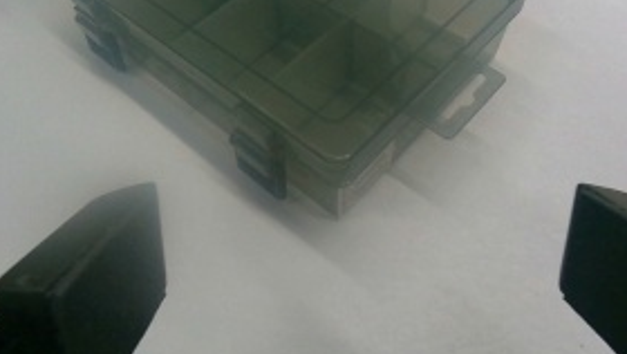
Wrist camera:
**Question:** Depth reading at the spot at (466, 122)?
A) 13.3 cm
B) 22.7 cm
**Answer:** B

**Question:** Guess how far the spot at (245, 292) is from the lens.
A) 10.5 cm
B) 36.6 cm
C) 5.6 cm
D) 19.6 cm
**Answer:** D

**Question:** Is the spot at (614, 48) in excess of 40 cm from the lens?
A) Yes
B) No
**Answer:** B

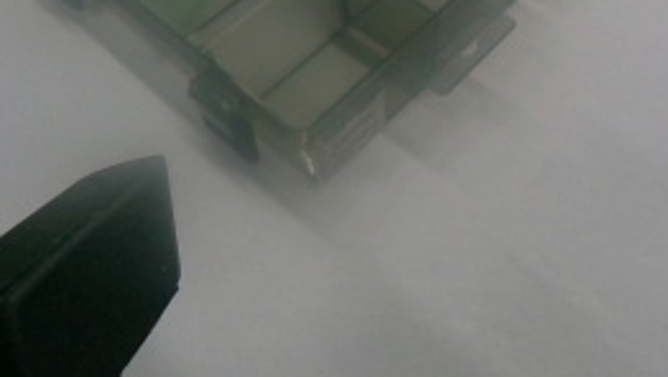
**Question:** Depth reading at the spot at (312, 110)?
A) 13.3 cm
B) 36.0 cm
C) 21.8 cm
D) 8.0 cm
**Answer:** C

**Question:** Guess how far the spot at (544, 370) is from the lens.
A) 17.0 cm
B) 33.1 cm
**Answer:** A

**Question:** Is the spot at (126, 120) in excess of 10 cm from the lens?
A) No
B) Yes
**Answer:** B

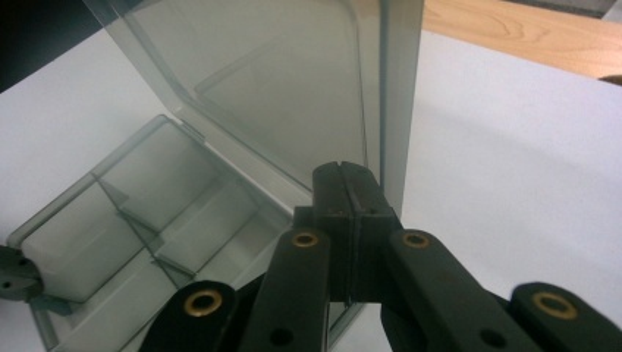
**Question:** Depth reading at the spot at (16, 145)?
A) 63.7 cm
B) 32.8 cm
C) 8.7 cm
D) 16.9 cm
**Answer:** B

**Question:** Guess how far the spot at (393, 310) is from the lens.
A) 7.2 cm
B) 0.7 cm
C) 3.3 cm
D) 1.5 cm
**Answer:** A

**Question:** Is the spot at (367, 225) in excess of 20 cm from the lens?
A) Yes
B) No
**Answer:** B

